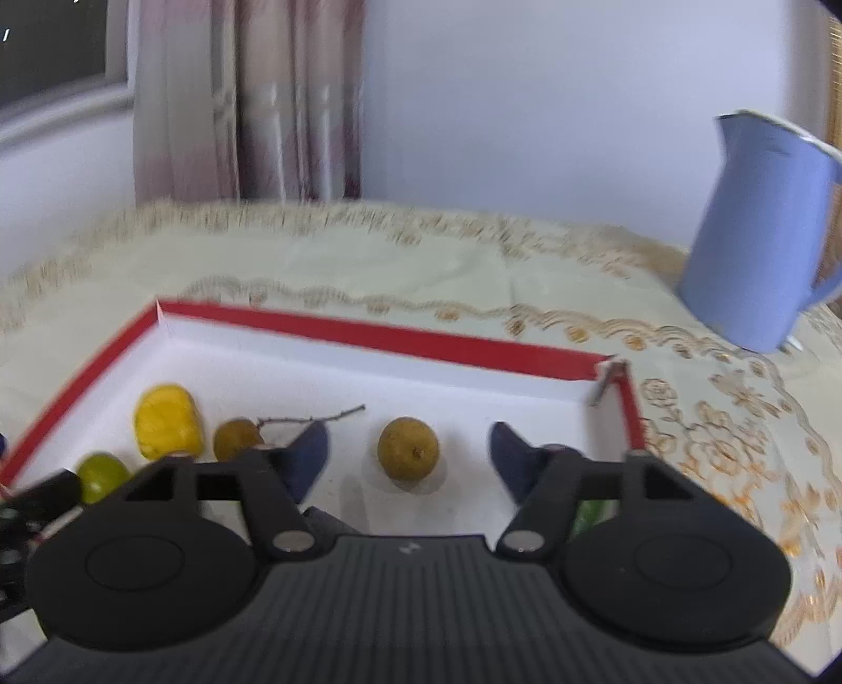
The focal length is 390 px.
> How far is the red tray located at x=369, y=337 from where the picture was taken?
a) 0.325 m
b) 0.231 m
b)
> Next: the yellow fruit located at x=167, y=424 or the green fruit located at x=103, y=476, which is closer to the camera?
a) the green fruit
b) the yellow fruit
a)
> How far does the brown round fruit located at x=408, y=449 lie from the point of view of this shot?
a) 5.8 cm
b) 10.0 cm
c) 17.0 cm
c)
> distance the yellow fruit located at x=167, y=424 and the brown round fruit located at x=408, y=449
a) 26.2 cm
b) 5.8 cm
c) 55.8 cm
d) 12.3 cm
d)
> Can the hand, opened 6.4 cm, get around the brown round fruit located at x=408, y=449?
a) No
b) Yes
b)
